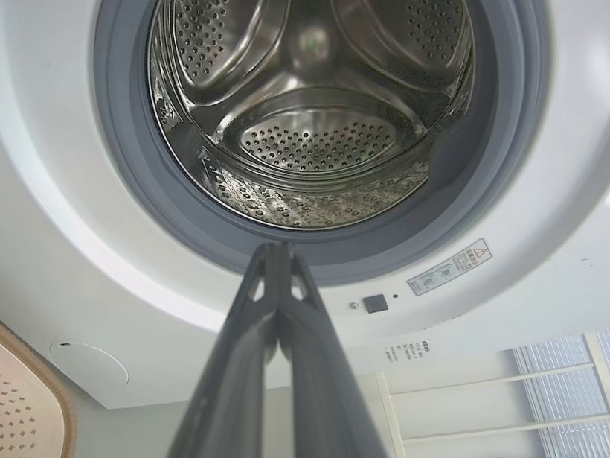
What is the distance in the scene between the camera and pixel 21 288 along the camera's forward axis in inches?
15.67

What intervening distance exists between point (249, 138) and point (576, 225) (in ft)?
1.811

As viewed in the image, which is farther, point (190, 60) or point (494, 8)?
point (190, 60)

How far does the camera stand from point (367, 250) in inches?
14.71

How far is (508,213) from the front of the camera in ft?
1.084

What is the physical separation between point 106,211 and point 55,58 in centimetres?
14.2

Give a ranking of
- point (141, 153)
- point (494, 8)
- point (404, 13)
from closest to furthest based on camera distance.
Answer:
point (494, 8), point (141, 153), point (404, 13)

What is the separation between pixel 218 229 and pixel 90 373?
305 millimetres

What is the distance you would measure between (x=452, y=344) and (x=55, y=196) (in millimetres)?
434

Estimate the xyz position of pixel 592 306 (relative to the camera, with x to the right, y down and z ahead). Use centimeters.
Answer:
(27.8, 7.5, 36.4)

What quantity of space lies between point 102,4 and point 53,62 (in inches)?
2.59

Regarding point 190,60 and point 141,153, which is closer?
point 141,153

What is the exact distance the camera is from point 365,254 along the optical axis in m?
0.372

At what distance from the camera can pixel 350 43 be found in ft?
1.968

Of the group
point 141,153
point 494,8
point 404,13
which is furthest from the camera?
point 404,13

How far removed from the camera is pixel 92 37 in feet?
0.869

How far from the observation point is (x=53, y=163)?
326mm

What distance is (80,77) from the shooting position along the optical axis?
0.925ft

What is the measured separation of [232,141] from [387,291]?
0.465m

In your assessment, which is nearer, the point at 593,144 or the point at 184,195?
the point at 593,144

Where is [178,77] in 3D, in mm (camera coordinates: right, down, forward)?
(-229, -272, 649)

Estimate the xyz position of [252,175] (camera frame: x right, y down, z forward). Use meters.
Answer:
(-0.107, -0.109, 0.743)

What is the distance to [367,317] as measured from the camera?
413 mm
